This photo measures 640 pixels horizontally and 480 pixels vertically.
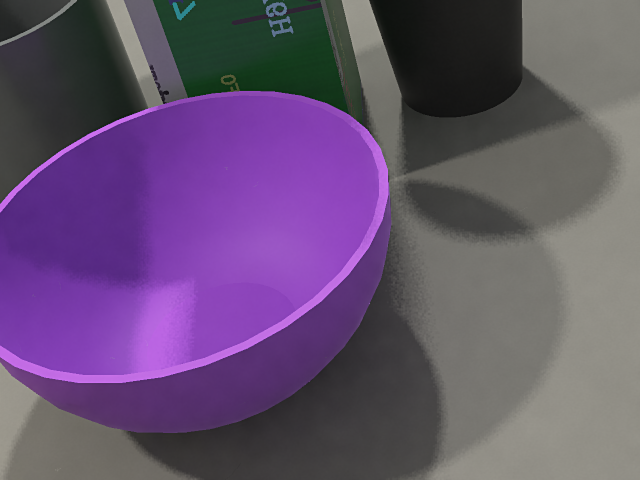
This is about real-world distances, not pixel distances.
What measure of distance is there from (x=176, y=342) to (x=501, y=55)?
179 millimetres

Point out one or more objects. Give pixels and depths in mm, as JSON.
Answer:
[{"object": "bowl", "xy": [192, 260], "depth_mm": 423}]

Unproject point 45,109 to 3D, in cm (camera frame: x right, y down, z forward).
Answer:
(-11.1, -5.3, 44.4)

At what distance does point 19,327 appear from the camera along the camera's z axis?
37.4cm

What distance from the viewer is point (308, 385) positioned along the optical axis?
37.3 cm

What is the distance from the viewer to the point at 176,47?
406 millimetres

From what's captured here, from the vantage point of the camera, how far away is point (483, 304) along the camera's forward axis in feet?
1.255

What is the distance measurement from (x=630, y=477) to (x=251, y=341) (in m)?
0.116

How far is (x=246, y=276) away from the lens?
1.363 ft

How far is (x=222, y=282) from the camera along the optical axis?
16.40 inches

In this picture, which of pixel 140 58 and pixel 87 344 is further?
pixel 140 58

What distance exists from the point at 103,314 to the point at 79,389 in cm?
9.5

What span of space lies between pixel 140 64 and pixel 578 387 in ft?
1.029

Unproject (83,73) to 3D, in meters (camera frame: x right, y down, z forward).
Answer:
(-0.096, -0.068, 0.449)

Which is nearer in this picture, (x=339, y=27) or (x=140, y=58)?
(x=339, y=27)

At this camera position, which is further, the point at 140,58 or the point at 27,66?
the point at 140,58

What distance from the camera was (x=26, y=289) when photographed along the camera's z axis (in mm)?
388

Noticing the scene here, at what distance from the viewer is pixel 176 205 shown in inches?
16.73
